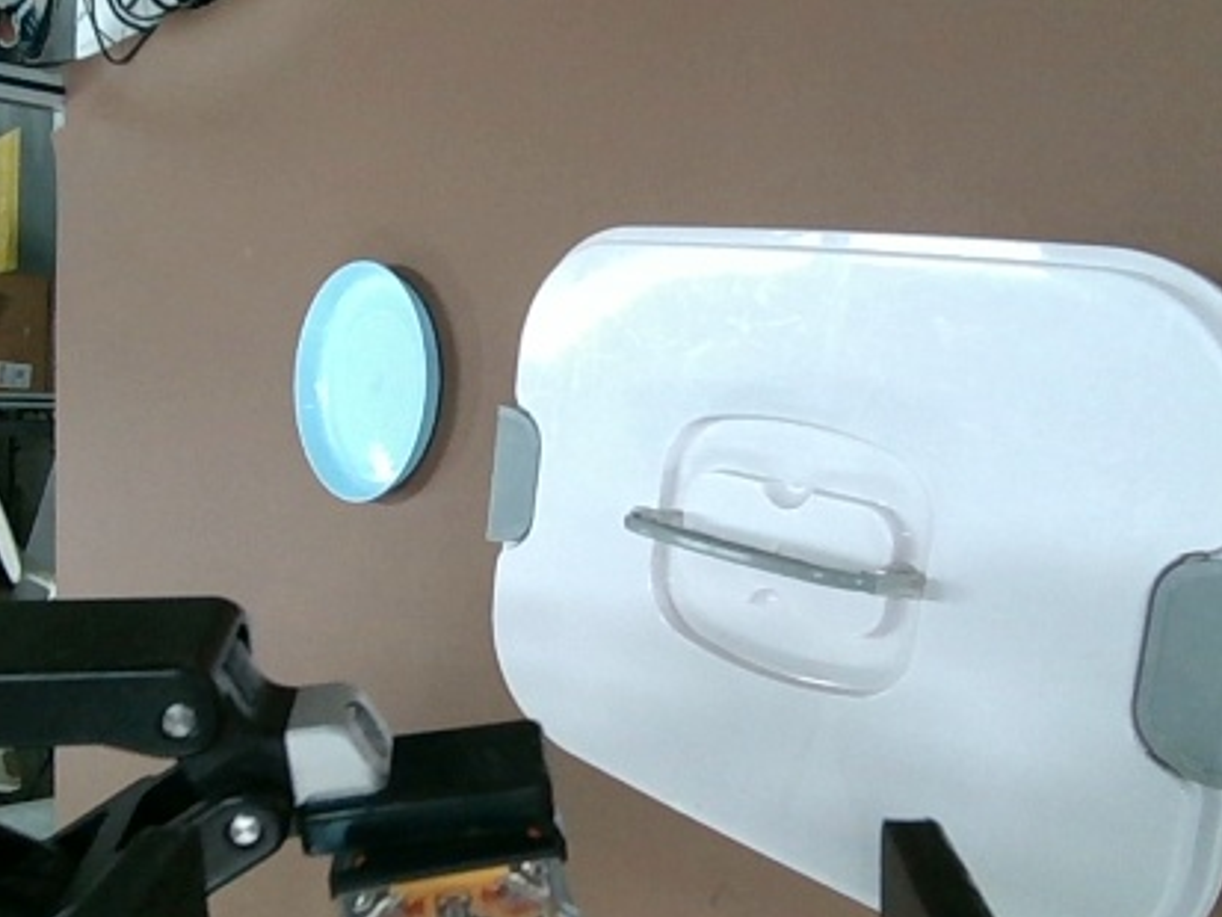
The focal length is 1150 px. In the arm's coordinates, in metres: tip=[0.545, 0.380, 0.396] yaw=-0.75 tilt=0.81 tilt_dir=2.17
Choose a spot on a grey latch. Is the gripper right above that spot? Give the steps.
Grey latch: pixel (1220, 622)
Where the gripper would land: (543, 844)
Gap right in the image: about 0.014 m
Gap up in the image: about 0.009 m
Image right, in the arm's axes = (cos(yaw), sin(yaw)) = (cos(-0.75), sin(-0.75)) = (0.732, -0.682)
Image up, in the arm's axes = (-sin(yaw), cos(yaw)) = (0.682, 0.732)
Move = gap right * image right + gap up * image up = 0.014 * (0.732, -0.682) + 0.009 * (0.682, 0.732) = (0.016, -0.003) m
Goal = tip + move = (0.545, 0.380) + (0.016, -0.003) = (0.561, 0.377) m
Length of the move = sqrt(0.016^2 + (-0.003)^2) = 0.016 m
Lined up (within 0.02 m)? 0.016 < 0.02, so yes
